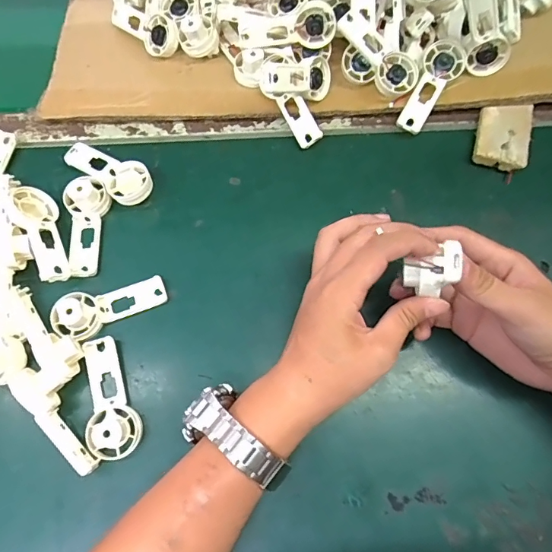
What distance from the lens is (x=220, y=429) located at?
11.73 inches

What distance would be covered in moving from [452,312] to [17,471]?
366mm

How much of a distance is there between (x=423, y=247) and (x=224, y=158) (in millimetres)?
228

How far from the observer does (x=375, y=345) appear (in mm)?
298

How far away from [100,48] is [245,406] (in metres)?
0.415

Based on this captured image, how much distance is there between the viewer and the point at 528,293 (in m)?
0.295

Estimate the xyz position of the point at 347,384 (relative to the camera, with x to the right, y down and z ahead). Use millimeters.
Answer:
(47, 72, 292)

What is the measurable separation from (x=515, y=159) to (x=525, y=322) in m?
0.197

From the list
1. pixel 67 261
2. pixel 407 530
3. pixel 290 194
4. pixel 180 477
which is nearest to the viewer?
pixel 180 477

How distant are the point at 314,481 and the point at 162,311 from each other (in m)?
0.185

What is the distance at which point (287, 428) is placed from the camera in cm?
29.4

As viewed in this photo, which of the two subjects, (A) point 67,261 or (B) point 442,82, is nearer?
(A) point 67,261

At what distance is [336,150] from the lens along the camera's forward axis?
433 millimetres

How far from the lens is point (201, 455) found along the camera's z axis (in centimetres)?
29.3

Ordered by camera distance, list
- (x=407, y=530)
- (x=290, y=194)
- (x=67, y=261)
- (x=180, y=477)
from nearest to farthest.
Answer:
(x=180, y=477) < (x=407, y=530) < (x=67, y=261) < (x=290, y=194)

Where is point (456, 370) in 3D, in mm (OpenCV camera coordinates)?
(154, 80, 375)

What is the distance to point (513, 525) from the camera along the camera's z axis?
329 millimetres

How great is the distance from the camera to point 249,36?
0.432 m

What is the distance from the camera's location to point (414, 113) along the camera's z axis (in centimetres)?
42.8

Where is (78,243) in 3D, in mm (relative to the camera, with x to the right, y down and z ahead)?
(-179, -29, 398)

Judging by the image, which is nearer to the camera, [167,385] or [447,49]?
[167,385]

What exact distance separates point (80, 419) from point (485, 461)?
1.054ft

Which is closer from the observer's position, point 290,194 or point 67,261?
point 67,261
